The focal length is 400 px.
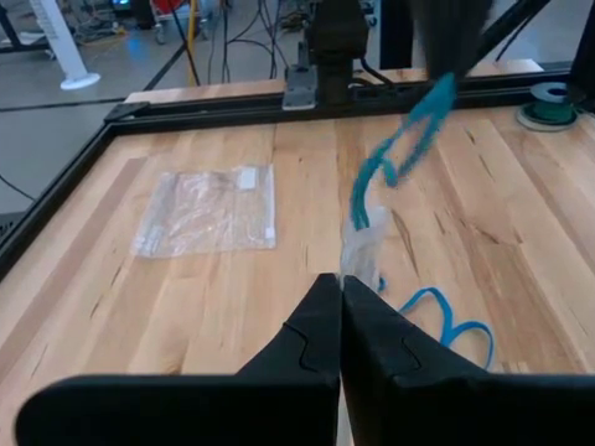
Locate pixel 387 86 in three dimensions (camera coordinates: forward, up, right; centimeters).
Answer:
(63.8, 21.8, 14.3)

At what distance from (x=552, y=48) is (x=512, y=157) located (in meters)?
2.411

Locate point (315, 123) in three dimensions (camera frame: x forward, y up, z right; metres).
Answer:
(0.617, 0.153, 0.028)

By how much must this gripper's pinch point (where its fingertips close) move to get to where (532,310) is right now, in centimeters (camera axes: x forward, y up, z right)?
(21.7, -5.2, 18.2)

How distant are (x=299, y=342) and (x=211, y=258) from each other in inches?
14.22

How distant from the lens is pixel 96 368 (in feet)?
1.080

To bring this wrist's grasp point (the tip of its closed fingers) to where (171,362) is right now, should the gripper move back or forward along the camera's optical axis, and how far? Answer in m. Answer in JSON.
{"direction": "forward", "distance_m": 0.217}

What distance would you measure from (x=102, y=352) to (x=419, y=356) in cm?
34.7

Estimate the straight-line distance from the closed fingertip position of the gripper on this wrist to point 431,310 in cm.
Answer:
25.5

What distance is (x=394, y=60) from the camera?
89.1cm

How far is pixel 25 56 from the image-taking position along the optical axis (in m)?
3.819

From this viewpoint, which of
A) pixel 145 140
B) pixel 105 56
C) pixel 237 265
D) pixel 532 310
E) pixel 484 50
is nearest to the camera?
pixel 532 310

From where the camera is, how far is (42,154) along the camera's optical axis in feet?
7.268

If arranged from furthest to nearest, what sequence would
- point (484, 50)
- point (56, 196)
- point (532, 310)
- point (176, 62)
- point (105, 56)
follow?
point (105, 56) > point (176, 62) > point (484, 50) > point (56, 196) > point (532, 310)

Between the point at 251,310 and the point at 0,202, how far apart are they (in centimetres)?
205.4

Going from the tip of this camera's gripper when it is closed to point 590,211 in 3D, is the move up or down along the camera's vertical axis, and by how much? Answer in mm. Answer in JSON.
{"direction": "up", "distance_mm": 32}

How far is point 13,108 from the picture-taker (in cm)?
282.3

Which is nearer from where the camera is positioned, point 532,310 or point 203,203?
point 532,310

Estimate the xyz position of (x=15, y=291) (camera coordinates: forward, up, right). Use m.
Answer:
(0.411, -0.071, -0.289)

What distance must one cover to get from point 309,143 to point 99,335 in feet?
1.189

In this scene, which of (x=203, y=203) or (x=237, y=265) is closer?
(x=237, y=265)

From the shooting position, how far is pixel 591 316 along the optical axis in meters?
0.316

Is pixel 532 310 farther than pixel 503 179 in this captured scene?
No

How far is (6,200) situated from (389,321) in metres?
2.291

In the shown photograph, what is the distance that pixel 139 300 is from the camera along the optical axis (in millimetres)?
382

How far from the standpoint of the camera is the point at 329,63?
0.586 meters

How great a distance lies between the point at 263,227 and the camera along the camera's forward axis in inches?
17.47
